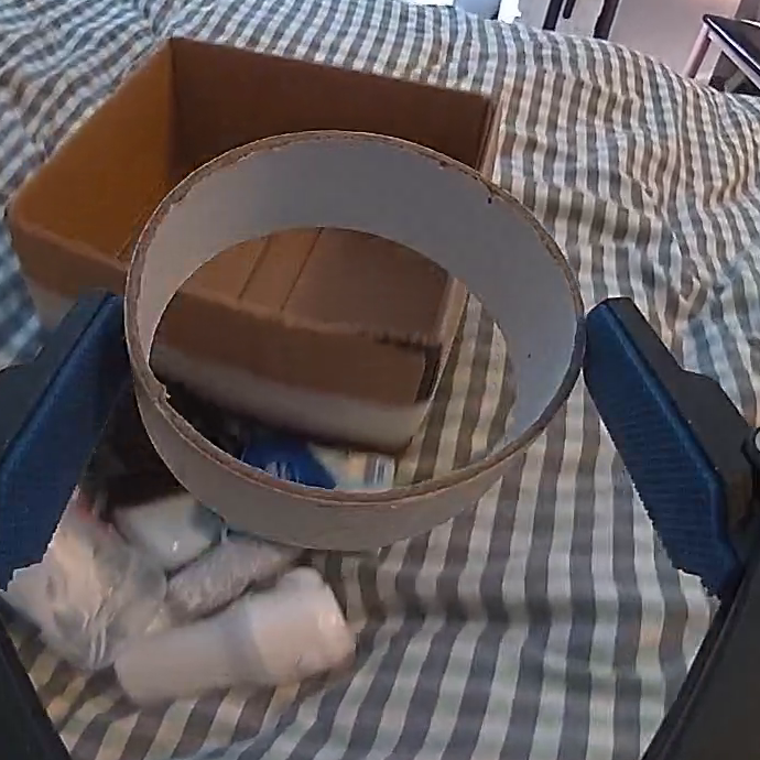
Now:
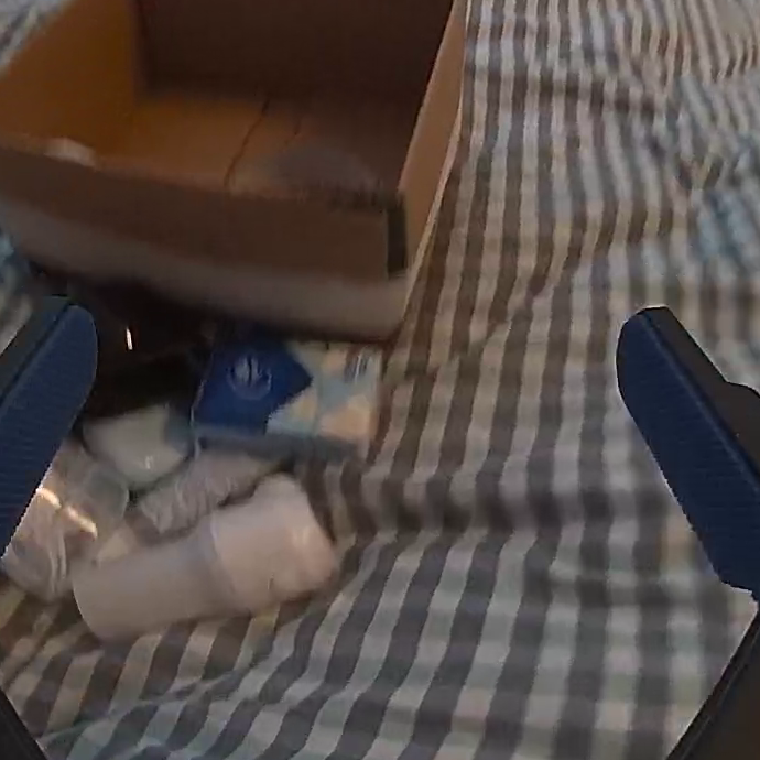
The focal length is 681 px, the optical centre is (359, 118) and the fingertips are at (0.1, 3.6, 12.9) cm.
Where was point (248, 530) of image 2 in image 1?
[277, 616]
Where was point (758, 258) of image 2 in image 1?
[733, 390]
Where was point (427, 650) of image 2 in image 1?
[439, 724]
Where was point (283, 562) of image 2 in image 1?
[309, 645]
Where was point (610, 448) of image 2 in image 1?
[596, 559]
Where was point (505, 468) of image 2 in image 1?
[506, 572]
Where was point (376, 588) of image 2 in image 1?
[391, 670]
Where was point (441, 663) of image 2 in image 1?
[451, 736]
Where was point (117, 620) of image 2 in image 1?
[152, 687]
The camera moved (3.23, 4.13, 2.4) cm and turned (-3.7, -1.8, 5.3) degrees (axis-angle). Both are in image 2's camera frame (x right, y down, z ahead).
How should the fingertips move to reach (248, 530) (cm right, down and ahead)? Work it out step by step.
In image 1: (277, 616)
Lens distortion: too large to triangulate
Depth ≈ 20.8 cm
Right of the camera ≈ -4.0 cm
Down from the camera ≈ 14.7 cm
Offset = (right, down, depth) − fingertips = (-4.0, 14.7, 20.8) − (0.1, 3.6, 12.9) = (-4.1, 11.1, 7.9) cm
Between the fingers? no
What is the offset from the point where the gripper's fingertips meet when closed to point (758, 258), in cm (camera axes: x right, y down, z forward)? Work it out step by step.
In image 1: (733, 390)
Lens distortion: too large to triangulate
Depth ≈ 29.4 cm
Right of the camera ≈ 20.0 cm
Down from the camera ≈ 7.0 cm
Offset = (right, down, depth) − fingertips = (20.0, 7.0, 29.4) − (0.1, 3.6, 12.9) = (19.9, 3.4, 16.5) cm
Between the fingers? no
